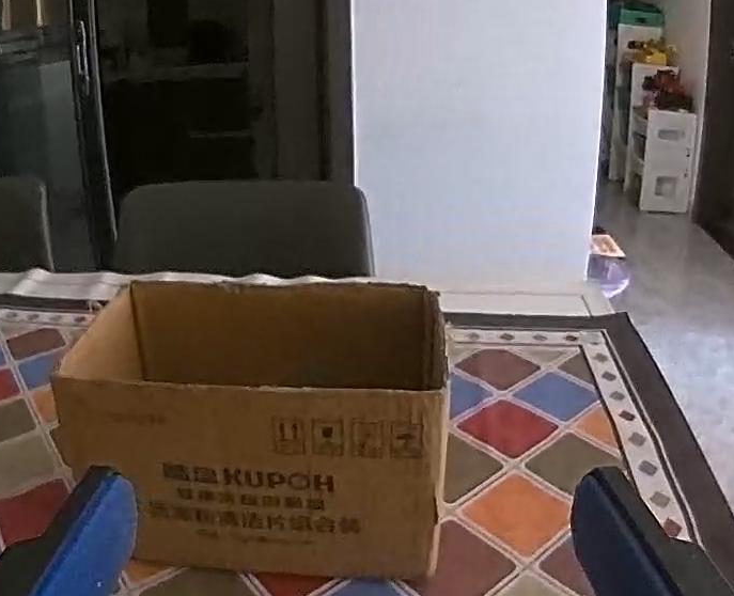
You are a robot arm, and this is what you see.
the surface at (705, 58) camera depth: 3.04 m
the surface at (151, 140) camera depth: 2.16 m
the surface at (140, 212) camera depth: 0.90 m
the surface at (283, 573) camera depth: 0.41 m
